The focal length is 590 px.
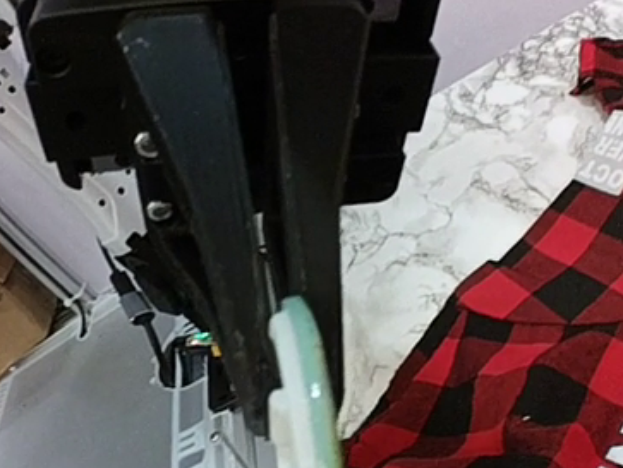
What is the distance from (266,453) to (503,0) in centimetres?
55.3

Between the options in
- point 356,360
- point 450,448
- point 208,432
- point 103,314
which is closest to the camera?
point 450,448

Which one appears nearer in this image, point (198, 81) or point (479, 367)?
point (198, 81)

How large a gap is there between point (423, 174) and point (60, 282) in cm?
50.7

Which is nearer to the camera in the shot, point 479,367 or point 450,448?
point 450,448

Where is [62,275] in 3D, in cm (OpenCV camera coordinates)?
(-33.8, 5.6, 74.7)

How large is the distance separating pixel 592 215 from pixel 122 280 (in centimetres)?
36.6

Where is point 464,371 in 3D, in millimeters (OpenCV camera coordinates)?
(97, 87, 357)

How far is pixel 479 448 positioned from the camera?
295 mm

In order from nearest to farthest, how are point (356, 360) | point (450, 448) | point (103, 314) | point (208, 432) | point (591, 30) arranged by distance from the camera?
point (450, 448)
point (356, 360)
point (208, 432)
point (591, 30)
point (103, 314)

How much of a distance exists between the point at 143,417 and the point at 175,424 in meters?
0.053

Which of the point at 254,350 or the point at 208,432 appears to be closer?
the point at 254,350

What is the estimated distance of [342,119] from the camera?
4.21 inches

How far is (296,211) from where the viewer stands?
98mm

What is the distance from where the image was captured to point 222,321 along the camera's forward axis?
93mm

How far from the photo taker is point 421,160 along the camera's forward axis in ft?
1.837

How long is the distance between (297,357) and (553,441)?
0.225 metres

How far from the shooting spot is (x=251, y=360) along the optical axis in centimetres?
8.9

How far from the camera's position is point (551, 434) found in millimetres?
255

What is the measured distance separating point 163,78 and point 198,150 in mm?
16

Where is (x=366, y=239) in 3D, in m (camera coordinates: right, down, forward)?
(0.049, 0.005, 0.522)

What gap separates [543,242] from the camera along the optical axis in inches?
15.84

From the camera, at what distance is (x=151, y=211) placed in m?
0.135
